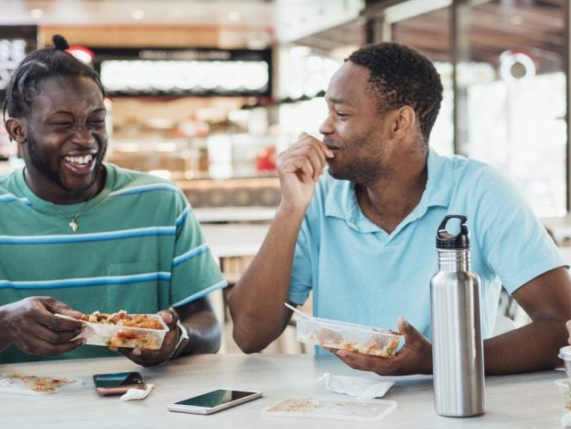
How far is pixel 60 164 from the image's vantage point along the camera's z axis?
7.38ft

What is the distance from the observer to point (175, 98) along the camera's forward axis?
12.0 metres

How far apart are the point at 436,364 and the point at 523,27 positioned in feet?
22.1

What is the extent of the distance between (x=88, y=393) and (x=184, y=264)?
679mm

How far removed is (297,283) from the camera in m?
2.23

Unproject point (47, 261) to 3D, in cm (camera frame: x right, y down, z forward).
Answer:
(-55, 11, 226)

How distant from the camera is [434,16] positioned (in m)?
8.63

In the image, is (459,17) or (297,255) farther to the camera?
(459,17)

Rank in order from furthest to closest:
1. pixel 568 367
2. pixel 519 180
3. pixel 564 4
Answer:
1. pixel 519 180
2. pixel 564 4
3. pixel 568 367

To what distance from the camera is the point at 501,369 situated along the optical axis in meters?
1.79

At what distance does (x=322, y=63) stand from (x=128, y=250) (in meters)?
9.40

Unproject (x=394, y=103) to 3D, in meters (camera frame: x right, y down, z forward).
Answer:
(0.24, -0.24, 2.17)

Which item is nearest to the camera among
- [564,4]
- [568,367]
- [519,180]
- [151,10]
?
[568,367]

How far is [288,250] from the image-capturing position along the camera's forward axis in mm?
2087

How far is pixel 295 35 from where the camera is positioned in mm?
11637

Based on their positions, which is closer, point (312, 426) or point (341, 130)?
point (312, 426)

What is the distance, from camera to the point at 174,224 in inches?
93.3

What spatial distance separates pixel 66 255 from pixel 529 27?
6.10 m

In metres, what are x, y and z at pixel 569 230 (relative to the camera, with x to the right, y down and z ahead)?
(1.39, 0.08, 4.78)

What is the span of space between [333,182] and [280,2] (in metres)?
7.62

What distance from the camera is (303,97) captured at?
1175 centimetres

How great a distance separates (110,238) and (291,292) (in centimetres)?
45

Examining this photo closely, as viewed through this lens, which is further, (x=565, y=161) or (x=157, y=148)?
(x=157, y=148)
